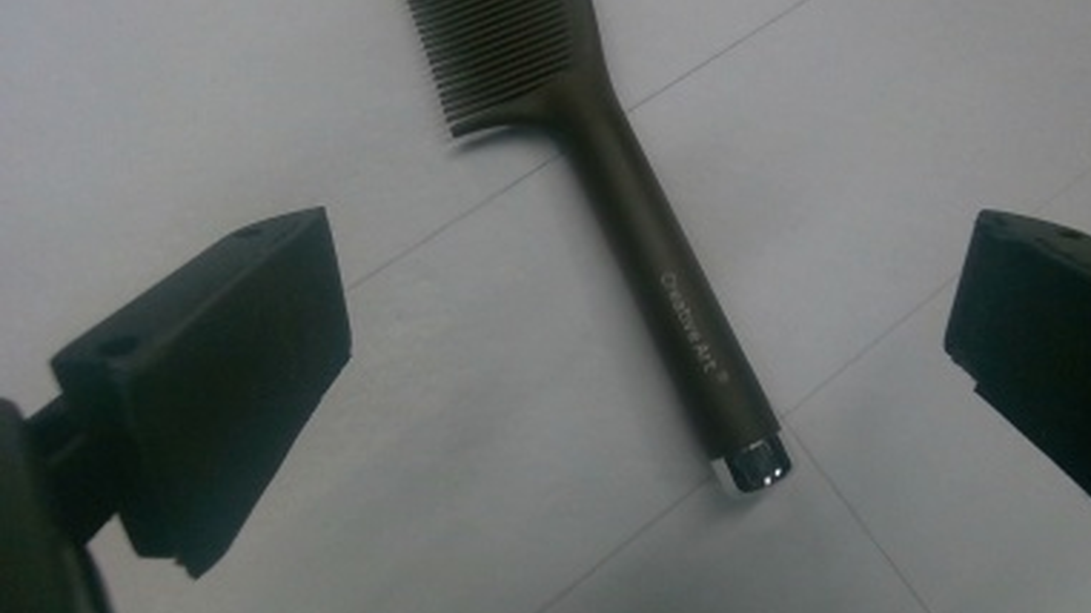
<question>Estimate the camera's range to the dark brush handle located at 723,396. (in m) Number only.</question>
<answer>0.142</answer>
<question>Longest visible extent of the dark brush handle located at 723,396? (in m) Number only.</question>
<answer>0.108</answer>
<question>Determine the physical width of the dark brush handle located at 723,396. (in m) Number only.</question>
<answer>0.017</answer>
